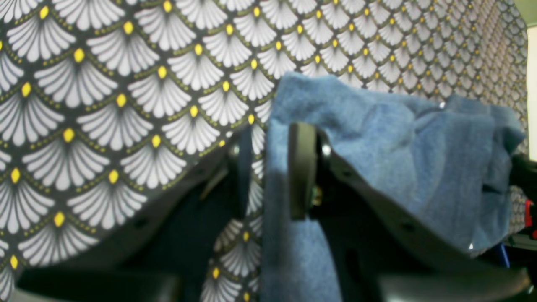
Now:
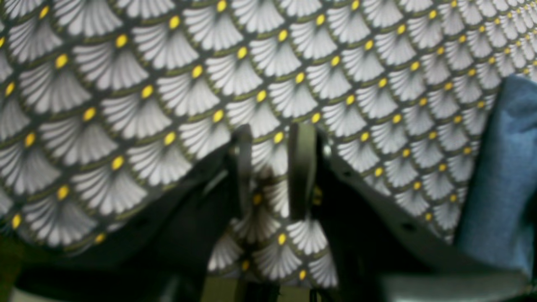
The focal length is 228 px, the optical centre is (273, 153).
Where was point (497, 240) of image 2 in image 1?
[296, 275]
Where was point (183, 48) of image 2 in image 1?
out of view
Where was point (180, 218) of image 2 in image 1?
on the gripper
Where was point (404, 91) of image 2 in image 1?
[118, 135]
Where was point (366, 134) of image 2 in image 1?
[61, 214]
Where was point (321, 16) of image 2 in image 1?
out of view
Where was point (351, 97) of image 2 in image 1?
[15, 171]
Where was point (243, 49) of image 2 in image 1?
out of view
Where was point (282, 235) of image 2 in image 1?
out of view
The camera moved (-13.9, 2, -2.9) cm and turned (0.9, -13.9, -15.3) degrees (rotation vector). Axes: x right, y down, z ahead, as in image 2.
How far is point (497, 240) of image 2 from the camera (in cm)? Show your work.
Match in image 1: (296, 275)
Lens distortion: small
With the camera's turn undone = (296, 275) rotated by (-0.9, 13.9, 15.3) degrees = (318, 294)
Disparity in x = 318 − 497 = -179 px
Pixels from centre = 318 − 273 = 45 px
Depth = (focal length × move right − pixels from centre × move ahead) ÷ disparity = (228 × (-13.9) − 45 × (-2.9)) ÷ (-179) = (-3169.2 − (-130.5)) ÷ (-179) = -3038.7 ÷ (-179) = 17.0 cm
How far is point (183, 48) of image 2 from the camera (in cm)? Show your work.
Match in image 1: out of view, so can't triangulate
Depth ≈ 12.5 cm
